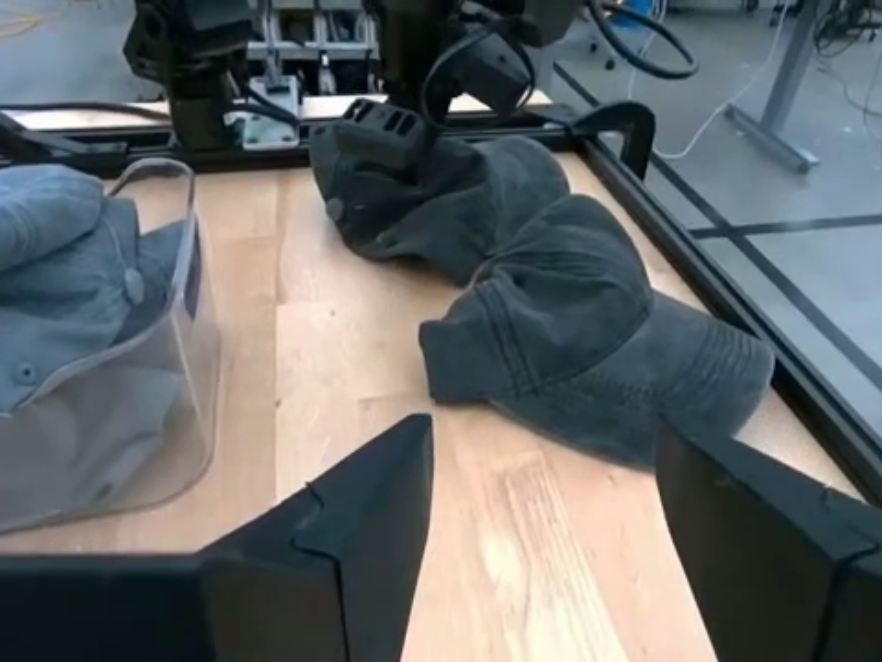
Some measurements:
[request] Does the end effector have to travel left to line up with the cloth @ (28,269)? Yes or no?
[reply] yes
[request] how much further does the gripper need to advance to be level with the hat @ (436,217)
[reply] 0.339 m
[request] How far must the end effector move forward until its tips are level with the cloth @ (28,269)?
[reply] 0.140 m
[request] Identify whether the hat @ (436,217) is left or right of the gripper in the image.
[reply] left
